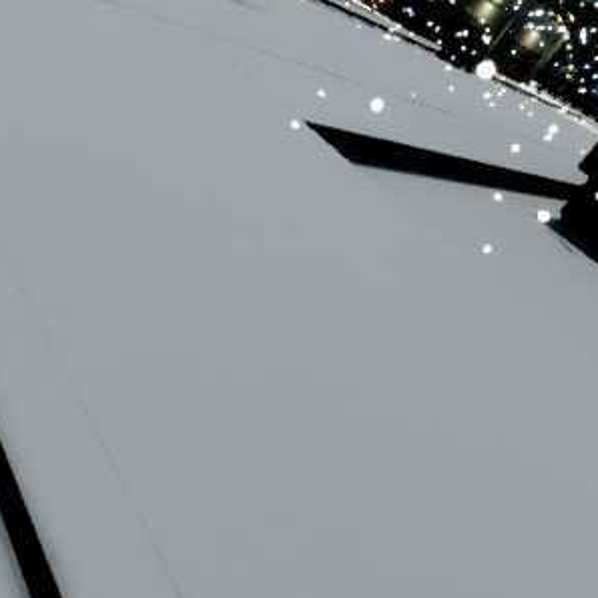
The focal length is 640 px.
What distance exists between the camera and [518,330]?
6.08 m

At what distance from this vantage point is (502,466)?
4091 millimetres

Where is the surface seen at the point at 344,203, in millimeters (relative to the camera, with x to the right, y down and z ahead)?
(397, -934, 6225)

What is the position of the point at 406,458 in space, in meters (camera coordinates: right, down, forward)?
(0.49, 0.75, 3.61)

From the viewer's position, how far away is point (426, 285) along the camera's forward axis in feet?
18.6

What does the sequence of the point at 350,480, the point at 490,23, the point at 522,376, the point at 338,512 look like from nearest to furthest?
the point at 338,512
the point at 350,480
the point at 522,376
the point at 490,23

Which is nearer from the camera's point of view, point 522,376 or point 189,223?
point 189,223

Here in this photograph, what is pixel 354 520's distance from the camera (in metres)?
3.03

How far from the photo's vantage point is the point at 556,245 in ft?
39.9

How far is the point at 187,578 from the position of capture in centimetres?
231

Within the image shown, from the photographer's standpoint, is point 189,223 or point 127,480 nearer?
point 127,480

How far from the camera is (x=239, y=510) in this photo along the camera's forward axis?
2.66m

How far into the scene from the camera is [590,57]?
83.8 metres

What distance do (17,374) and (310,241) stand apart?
9.75ft

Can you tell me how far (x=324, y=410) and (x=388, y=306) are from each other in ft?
5.34

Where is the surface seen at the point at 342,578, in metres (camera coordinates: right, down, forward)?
(0.12, 1.01, 2.73)

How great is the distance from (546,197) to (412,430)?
13.5 metres

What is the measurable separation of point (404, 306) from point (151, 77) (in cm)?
332

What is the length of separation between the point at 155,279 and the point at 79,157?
118 cm

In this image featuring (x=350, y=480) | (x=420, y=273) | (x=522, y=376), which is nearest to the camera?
(x=350, y=480)

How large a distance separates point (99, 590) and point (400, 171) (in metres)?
9.30

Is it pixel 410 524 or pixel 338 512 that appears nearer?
pixel 338 512

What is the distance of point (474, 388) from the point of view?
4.70m
